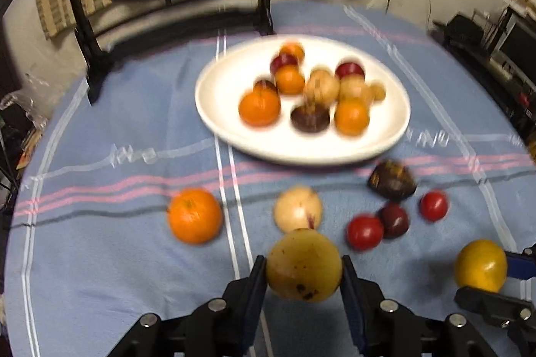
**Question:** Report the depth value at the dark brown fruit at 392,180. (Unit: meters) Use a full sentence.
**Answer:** The camera is separated from the dark brown fruit at 392,180 by 0.208 meters.

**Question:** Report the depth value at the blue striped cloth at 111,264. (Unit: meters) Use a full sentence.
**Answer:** The camera is separated from the blue striped cloth at 111,264 by 0.158 meters.

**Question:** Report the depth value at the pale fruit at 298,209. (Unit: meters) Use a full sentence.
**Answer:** The camera is separated from the pale fruit at 298,209 by 0.180 meters.

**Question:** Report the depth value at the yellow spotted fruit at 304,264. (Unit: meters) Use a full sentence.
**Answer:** The camera is separated from the yellow spotted fruit at 304,264 by 0.099 meters.

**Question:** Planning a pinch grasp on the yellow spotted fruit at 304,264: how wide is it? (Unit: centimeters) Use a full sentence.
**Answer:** The real width of the yellow spotted fruit at 304,264 is roughly 3.5 centimeters.

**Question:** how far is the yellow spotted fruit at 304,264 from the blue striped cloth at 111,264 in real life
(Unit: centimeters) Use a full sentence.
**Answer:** The Euclidean distance from the blue striped cloth at 111,264 to the yellow spotted fruit at 304,264 measures 19.0 centimeters.

